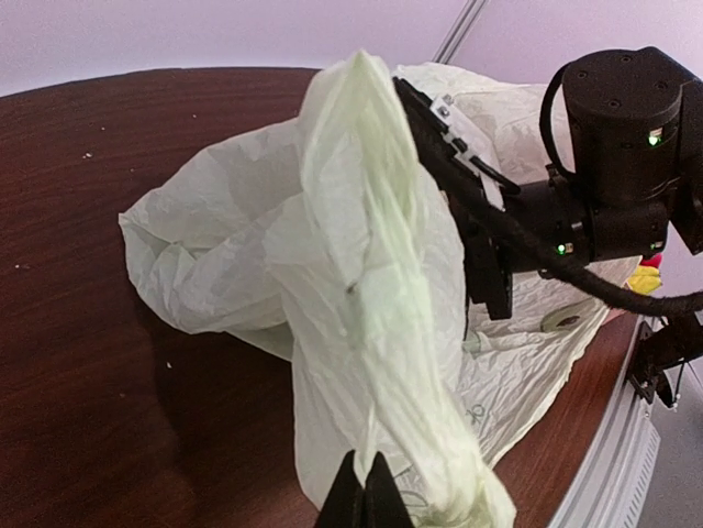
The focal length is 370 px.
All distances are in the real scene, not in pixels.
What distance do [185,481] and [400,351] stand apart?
7.46 inches

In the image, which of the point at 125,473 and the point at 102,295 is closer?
the point at 125,473

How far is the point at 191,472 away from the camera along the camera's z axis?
18.7 centimetres

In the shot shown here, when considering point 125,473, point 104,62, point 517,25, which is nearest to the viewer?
point 125,473

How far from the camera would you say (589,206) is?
0.577 ft

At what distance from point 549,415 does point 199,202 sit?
372mm

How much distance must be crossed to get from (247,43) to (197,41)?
0.286ft

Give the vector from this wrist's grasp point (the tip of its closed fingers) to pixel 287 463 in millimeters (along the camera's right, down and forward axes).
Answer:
(-49, 69, 123)

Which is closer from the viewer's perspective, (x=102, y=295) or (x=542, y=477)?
(x=102, y=295)

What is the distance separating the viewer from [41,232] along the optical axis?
22.3cm

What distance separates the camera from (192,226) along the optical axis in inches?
9.21

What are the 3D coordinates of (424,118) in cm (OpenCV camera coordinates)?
(3.3, -8.0, 17.6)

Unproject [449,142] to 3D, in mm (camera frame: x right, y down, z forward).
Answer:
(47, -70, 183)

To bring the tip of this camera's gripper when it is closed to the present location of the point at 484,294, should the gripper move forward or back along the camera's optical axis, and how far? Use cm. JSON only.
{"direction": "forward", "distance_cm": 10.9}

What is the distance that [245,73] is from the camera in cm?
48.7

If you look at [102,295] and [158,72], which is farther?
[158,72]

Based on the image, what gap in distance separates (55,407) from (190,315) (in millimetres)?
113

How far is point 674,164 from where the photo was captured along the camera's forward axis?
0.423 ft

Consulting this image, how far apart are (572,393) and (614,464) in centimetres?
10.8

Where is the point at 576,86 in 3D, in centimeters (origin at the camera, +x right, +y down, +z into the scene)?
(9.6, -8.4, 13.1)

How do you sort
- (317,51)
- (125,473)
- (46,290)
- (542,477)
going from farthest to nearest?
1. (317,51)
2. (542,477)
3. (46,290)
4. (125,473)

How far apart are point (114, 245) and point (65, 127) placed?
19.0 centimetres

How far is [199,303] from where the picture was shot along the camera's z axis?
8.53 inches

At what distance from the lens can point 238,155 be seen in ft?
0.691

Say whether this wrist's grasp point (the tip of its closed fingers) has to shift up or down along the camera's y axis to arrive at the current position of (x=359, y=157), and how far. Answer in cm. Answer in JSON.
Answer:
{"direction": "up", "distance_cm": 7.9}

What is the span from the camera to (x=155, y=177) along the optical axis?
30.6 centimetres

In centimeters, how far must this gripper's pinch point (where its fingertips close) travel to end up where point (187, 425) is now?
16.2
